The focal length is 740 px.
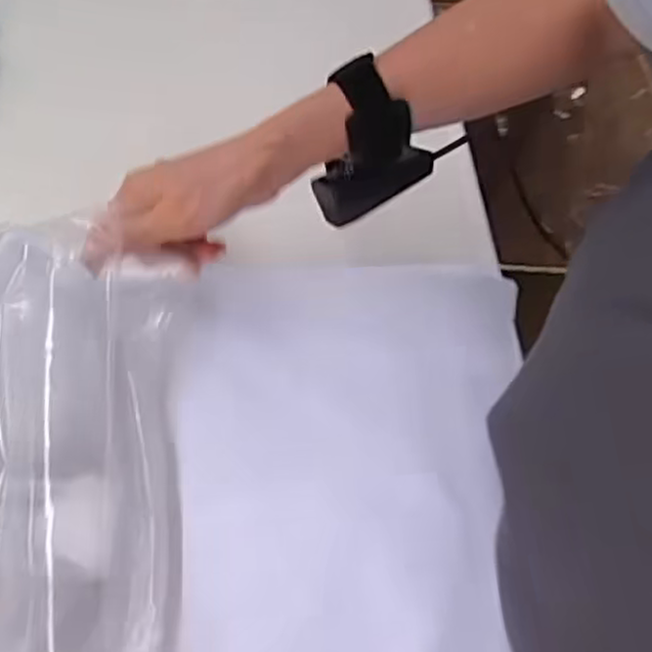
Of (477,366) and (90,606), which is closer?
(90,606)

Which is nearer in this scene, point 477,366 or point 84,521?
point 84,521

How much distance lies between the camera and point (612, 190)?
0.896 m

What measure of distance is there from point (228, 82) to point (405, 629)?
767mm

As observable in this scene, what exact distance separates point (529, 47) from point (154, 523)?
0.316 m

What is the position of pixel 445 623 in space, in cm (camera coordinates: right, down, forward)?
(5.9, 15.0, 41.0)

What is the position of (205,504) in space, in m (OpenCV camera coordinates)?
(-0.068, 0.097, 0.419)

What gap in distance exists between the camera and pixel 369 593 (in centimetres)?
41.4

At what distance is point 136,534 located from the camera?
1.252ft

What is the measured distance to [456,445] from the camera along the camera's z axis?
1.549 feet

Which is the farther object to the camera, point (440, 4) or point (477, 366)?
point (440, 4)

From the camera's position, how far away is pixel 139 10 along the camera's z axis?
82.8cm

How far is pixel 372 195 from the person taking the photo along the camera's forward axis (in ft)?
1.470

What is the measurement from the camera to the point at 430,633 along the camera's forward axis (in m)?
0.407

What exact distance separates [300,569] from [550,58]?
30.2cm

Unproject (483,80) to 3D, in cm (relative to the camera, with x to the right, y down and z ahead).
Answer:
(8.4, -13.2, 39.2)

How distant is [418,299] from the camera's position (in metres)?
0.511

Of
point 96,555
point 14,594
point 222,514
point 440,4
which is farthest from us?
point 440,4

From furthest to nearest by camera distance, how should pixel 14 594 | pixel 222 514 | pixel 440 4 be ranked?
pixel 440 4
pixel 222 514
pixel 14 594

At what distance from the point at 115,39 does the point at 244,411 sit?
0.610 meters

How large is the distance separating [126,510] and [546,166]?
2.568 feet

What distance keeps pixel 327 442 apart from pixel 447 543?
86 millimetres

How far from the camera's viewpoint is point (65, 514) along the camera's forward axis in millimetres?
355
